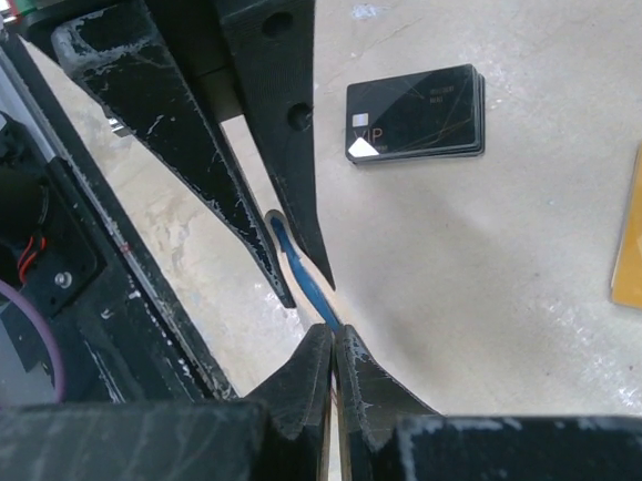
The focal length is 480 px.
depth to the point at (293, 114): 0.140 metres
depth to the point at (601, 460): 0.030 metres
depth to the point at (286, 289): 0.184 metres
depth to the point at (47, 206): 0.427 metres
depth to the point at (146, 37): 0.103 metres
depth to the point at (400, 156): 0.314 metres
